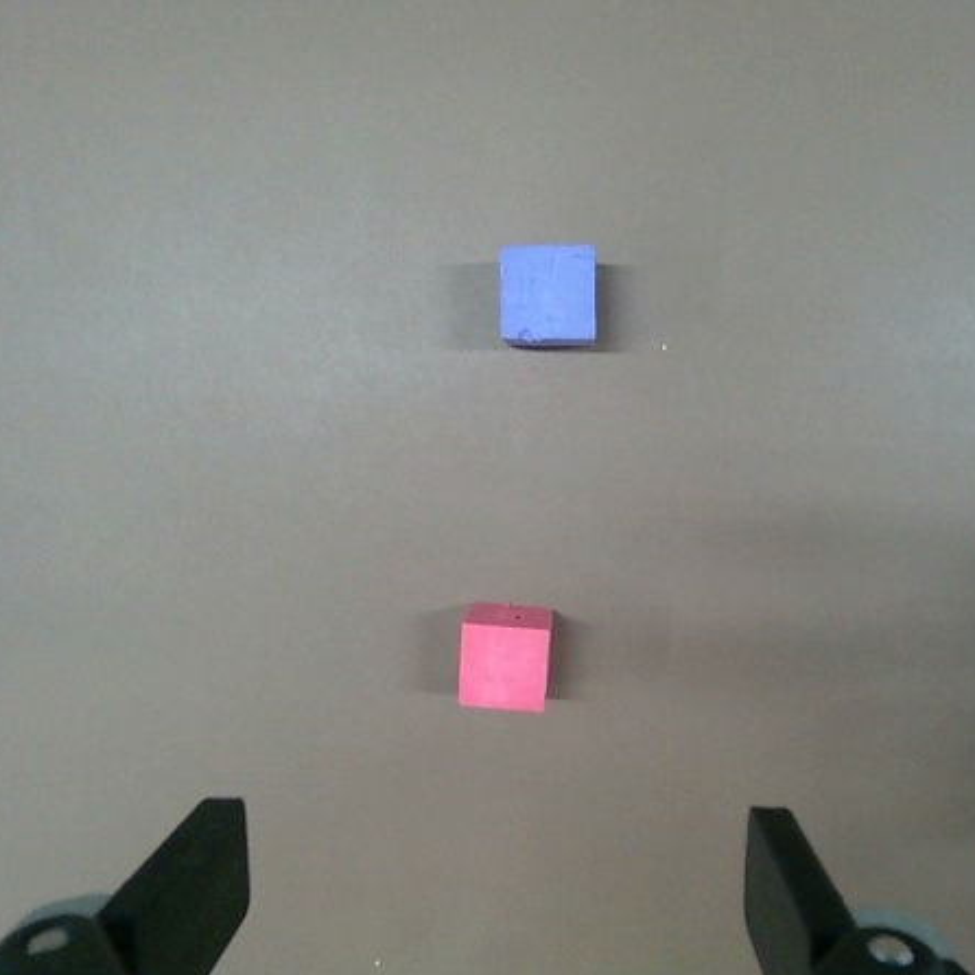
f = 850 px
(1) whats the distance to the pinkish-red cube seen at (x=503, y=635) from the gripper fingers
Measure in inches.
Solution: Estimated at 16.2 inches.
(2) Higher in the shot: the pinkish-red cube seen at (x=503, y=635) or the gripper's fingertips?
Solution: In the shot, the pinkish-red cube seen at (x=503, y=635) appears higher than the gripper's fingertips.
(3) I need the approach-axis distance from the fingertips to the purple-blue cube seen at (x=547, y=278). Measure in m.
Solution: 0.396 metres or so.
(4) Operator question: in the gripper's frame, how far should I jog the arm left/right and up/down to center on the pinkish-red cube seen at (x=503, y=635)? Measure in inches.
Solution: It's 0.9 inches left and 1.7 inches down in the gripper's frame.
